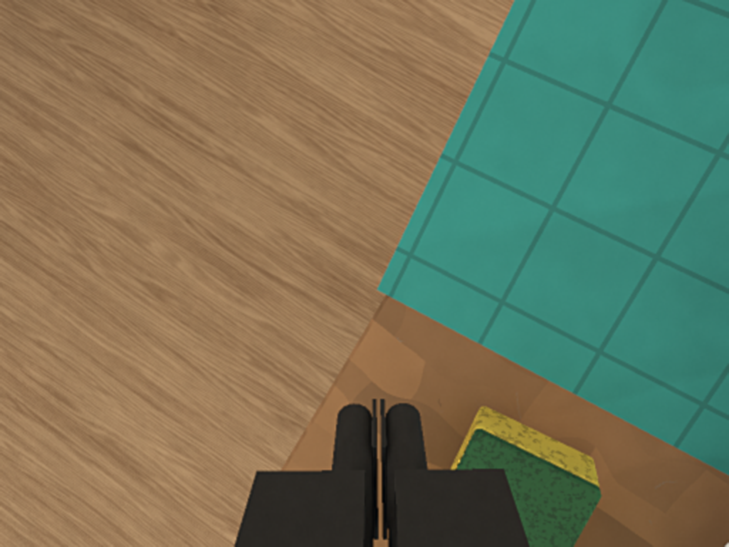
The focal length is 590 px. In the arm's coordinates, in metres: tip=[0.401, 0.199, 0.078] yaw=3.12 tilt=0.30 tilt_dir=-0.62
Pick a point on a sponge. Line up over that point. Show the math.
Sponge: at (536, 476)
Where the gripper would land: (462, 300)
Gap right in the picture: about 0.034 m
Gap up in the picture: about -0.068 m
Picture right, in the arm's axes = (cos(yaw), sin(yaw)) = (cos(3.12), sin(3.12)) = (-1.000, 0.022)
Picture up, in the arm's axes = (-sin(yaw), cos(yaw)) = (-0.022, -1.000)
Move = gap right * picture right + gap up * picture up = 0.034 * (-1.000, 0.022) + (-0.068) * (-0.022, -1.000) = (-0.033, 0.069) m
New position = tip + move = (0.401, 0.199) + (-0.033, 0.069) = (0.368, 0.268) m
Length of the move = sqrt((-0.033)^2 + 0.069^2) = 0.076 m
Lined up already (within 0.02 m)? 0.076 >= 0.02, so no
